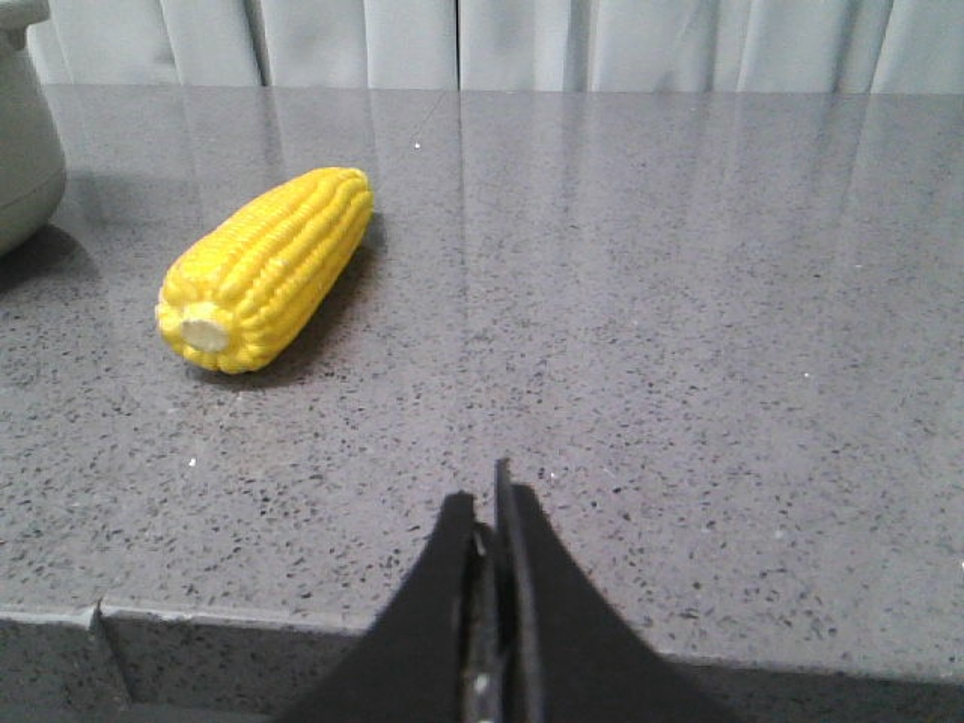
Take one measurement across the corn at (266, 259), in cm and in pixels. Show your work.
Real size: about 5.0 cm
Opposite edges: (227, 219), (315, 308)
Size in the image = sqrt((315 - 227)^2 + (308 - 219)^2) = 125 px
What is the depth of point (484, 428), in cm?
25.3
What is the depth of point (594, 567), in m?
0.200
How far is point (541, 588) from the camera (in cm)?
8.4
